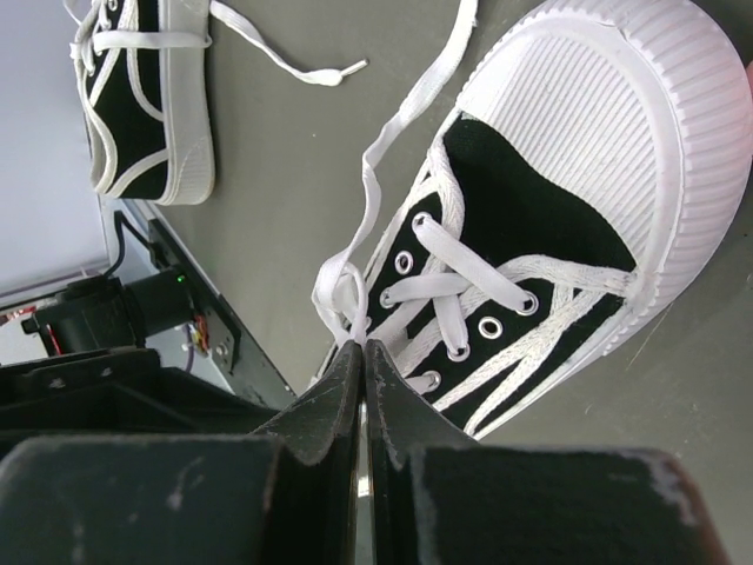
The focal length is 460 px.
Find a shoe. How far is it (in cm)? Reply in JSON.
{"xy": [577, 193], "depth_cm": 13.4}
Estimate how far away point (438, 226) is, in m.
0.157
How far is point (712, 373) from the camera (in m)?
0.159
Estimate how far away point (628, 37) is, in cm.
11.2
